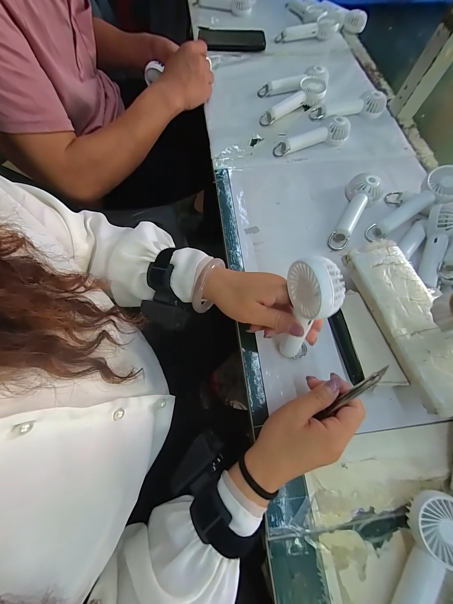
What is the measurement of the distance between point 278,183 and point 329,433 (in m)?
0.398

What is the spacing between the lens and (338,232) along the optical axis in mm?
377

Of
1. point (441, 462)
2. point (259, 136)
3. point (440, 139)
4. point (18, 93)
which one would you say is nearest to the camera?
point (441, 462)

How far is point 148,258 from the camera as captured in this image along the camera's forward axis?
0.960 feet

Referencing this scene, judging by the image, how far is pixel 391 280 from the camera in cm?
30.6

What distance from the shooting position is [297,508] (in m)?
0.255

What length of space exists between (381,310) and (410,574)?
0.260m

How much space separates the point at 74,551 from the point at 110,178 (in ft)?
1.598

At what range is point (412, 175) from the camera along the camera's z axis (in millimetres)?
458

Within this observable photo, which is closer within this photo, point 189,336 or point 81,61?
point 189,336

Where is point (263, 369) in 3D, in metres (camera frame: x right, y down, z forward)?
(0.048, 0.089, 0.312)

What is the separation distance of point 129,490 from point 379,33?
1167mm

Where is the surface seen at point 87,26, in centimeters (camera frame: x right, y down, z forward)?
(-29.1, -57.9, 49.7)

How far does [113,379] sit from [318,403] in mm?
196

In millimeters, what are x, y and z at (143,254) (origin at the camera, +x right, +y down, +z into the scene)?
(-102, -59, 293)

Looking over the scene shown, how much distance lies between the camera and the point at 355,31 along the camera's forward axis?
655 millimetres

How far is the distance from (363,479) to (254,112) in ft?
2.159

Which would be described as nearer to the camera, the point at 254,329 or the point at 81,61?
the point at 254,329

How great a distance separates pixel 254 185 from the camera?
42.8cm

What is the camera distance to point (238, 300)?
10.07 inches

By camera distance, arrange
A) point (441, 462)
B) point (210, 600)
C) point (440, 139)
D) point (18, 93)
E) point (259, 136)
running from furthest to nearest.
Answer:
point (440, 139), point (259, 136), point (18, 93), point (441, 462), point (210, 600)

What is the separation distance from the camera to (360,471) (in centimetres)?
26.9

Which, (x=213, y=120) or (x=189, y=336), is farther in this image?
(x=213, y=120)
